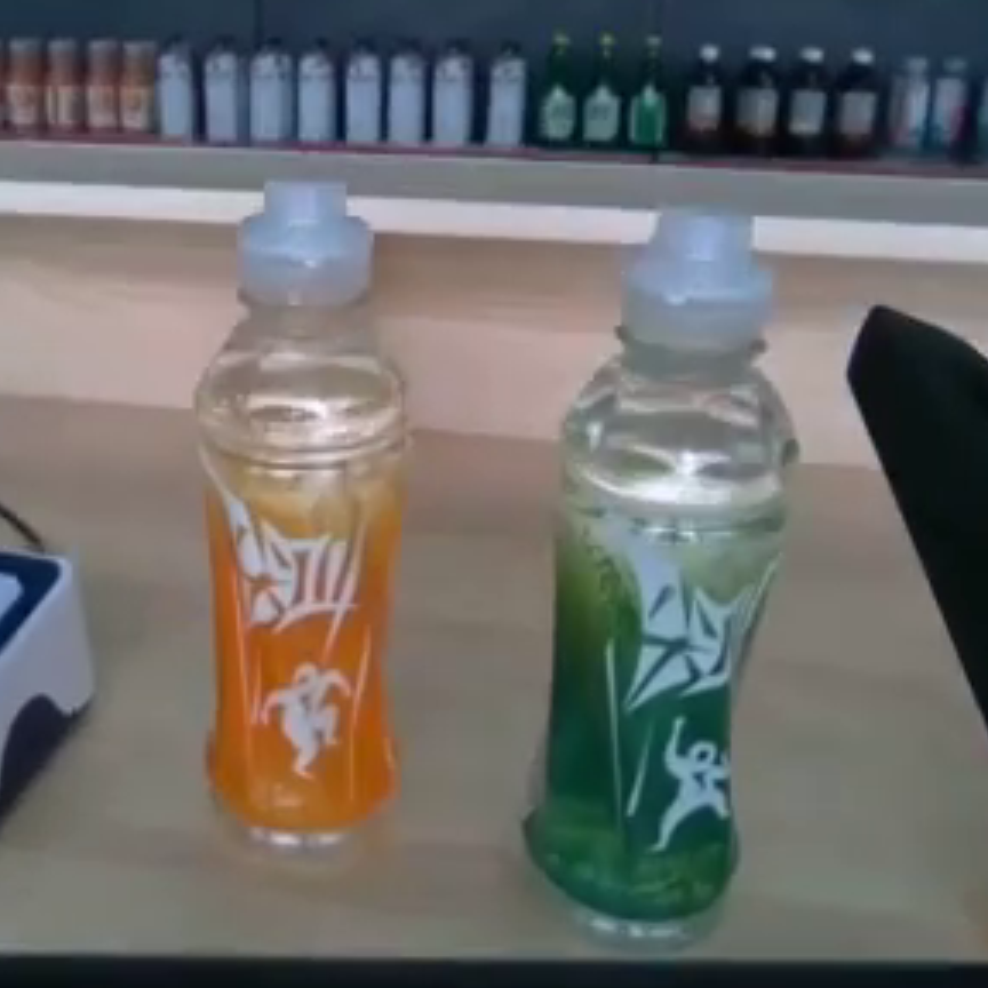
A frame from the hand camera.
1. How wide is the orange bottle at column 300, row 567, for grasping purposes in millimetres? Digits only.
58
